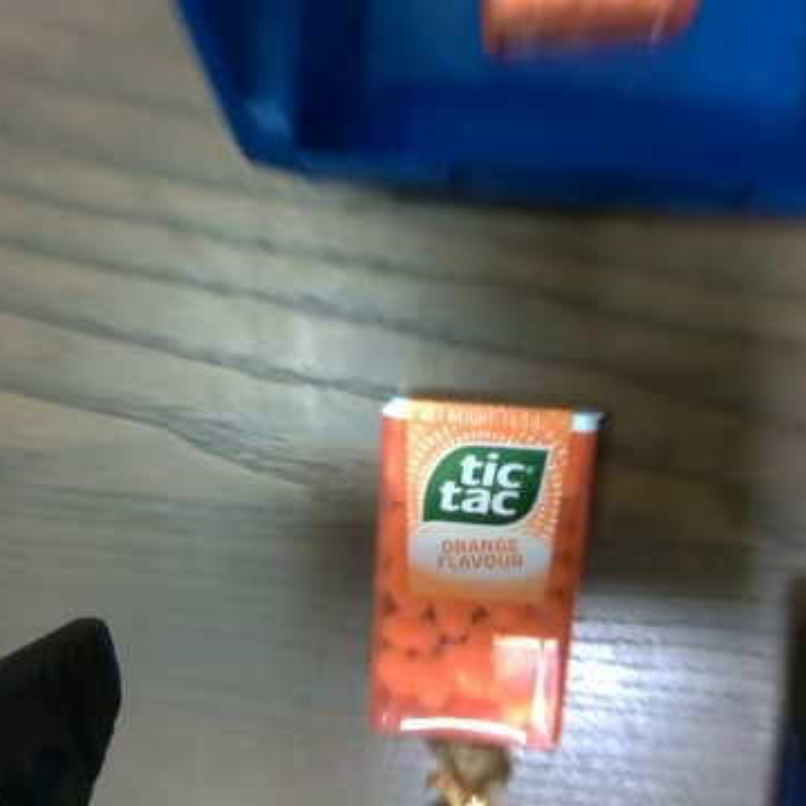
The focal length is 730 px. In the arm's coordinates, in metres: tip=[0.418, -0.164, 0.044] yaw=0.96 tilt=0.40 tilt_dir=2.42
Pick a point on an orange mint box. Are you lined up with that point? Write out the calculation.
Orange mint box: pixel (484, 567)
Spot straight below the gripper: (443, 580)
Offset right in the picture: about 0.008 m
Offset up in the picture: about 0.003 m
Picture right, in the arm's axes = (cos(yaw), sin(yaw)) = (cos(0.96), sin(0.96)) = (0.574, 0.819)
Picture up, in the arm's axes = (-sin(yaw), cos(yaw)) = (-0.819, 0.574)
Move = offset right * picture right + offset up * picture up = 0.008 * (0.574, 0.819) + 0.003 * (-0.819, 0.574) = (0.002, 0.008) m
Goal = tip + move = (0.418, -0.164) + (0.002, 0.008) = (0.420, -0.156) m
Length of the move = sqrt(0.002^2 + 0.008^2) = 0.008 m
Lined up (within 0.02 m)? 0.008 < 0.02, so yes
